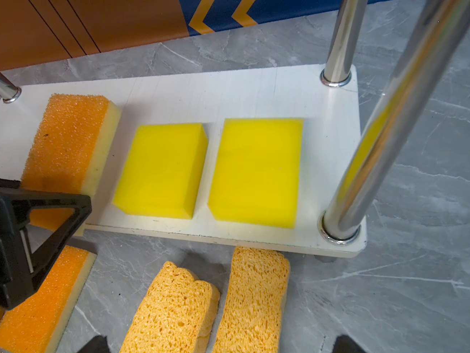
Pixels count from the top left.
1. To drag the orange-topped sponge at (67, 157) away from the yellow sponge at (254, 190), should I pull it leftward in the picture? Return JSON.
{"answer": "yes"}
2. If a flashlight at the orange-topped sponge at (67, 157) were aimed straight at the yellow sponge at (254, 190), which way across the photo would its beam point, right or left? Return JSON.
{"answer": "right"}
